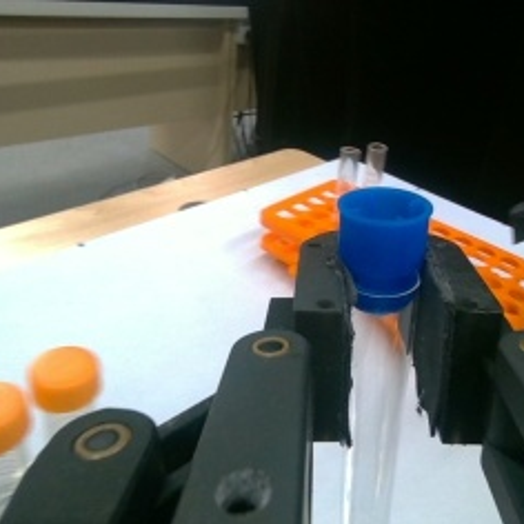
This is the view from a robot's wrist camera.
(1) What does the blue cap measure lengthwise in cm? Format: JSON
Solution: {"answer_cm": 2.7}
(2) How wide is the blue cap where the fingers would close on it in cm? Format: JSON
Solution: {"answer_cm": 1.8}
